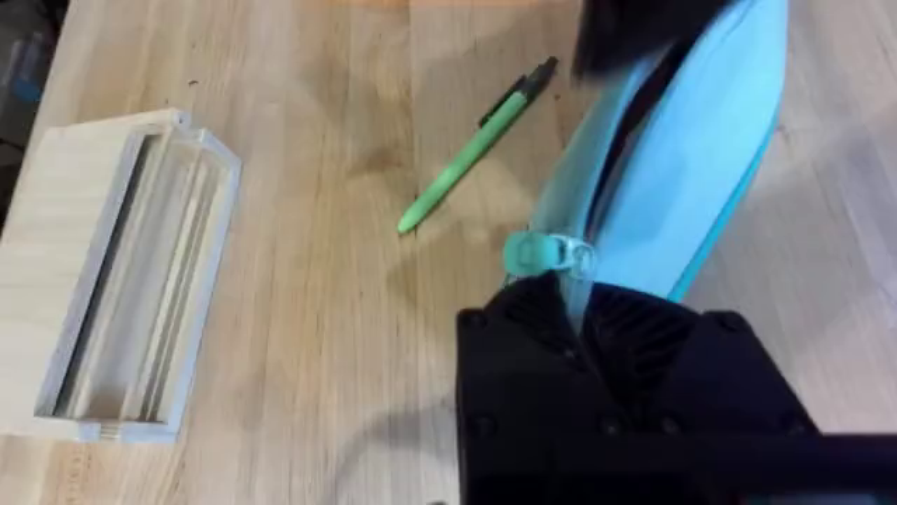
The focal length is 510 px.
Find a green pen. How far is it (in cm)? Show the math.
Location: (530, 83)
Edge pixels: (398, 228), (555, 57)
Size in the image = √((555 − 398)² + (228 − 57)²) = 232 px
True size ≈ 14.7 cm
Depth = focal length × true size / size in the image = 510 × 14.7 / 232 = 32.3 cm
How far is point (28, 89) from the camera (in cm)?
176.3
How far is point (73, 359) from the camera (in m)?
0.268
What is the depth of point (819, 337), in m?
0.243
